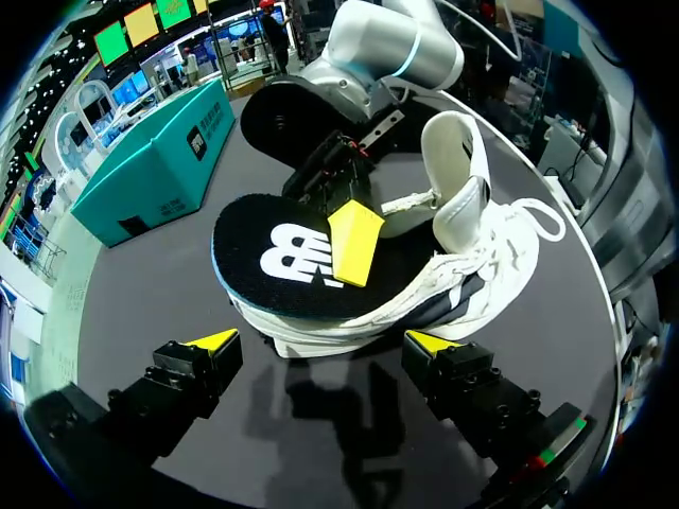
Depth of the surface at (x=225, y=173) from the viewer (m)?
Somewhere near 0.36 metres.
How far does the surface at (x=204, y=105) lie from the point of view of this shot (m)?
0.32 metres, roughly.
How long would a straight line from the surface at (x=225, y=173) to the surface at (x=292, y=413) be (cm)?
It's about 38 centimetres.
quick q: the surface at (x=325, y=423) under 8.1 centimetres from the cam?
No
